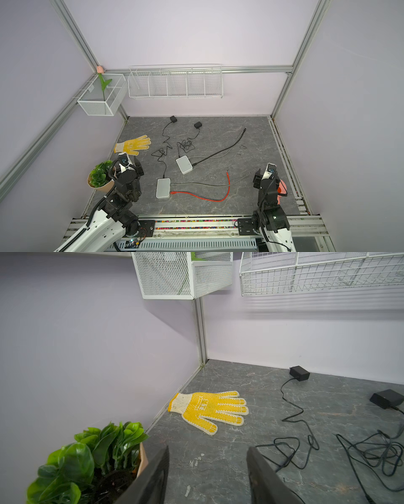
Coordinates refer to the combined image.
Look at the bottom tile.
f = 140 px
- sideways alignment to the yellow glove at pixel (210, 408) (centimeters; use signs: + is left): -2
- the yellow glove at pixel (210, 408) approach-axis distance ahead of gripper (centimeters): 28
